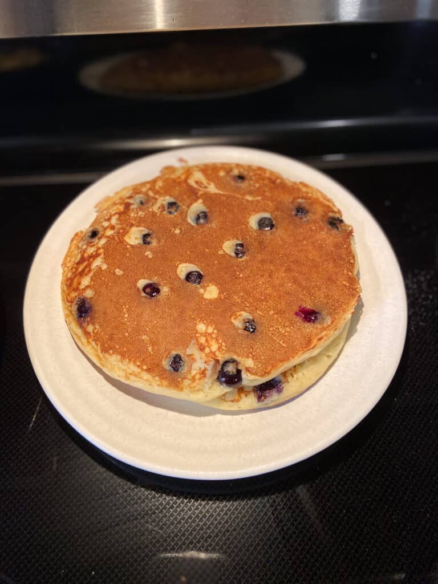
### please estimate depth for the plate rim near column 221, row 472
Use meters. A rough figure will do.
0.49 meters

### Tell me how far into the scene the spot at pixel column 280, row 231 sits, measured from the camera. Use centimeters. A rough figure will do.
56 centimeters

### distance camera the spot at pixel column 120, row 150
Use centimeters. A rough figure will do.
70 centimeters

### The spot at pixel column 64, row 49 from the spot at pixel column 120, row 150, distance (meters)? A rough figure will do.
0.11 meters

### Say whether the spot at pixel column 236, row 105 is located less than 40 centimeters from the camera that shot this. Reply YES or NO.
NO

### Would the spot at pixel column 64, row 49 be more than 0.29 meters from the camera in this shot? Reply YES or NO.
YES

